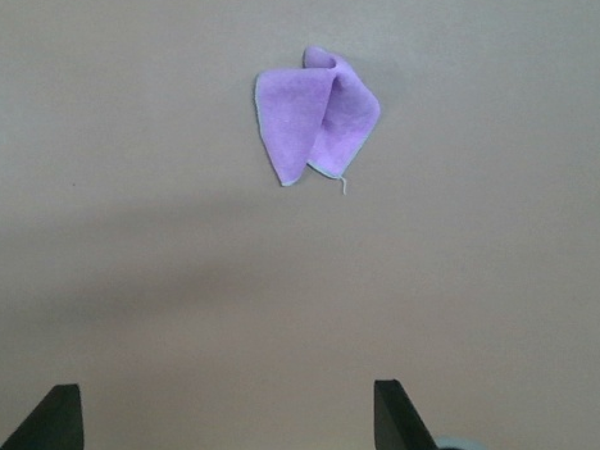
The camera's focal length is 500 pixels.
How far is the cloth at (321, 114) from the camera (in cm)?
59.0
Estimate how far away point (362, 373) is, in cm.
66.9
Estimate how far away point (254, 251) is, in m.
0.64
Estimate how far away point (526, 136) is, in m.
0.61
